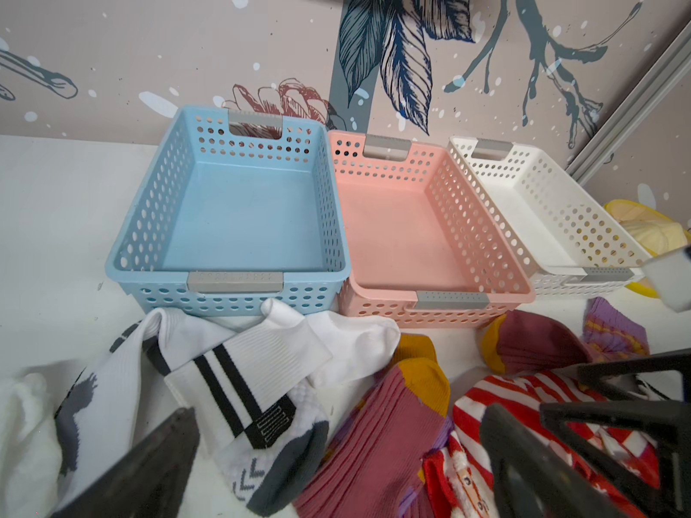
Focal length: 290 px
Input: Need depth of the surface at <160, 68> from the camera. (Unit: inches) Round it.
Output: 17
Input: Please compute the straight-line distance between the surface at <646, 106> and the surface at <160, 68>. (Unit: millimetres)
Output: 941
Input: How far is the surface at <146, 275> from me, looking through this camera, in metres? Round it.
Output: 0.23
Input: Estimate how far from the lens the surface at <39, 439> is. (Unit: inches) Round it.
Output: 8
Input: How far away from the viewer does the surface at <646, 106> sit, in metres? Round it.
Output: 0.63
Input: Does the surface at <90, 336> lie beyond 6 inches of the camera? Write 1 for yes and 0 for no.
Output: 1
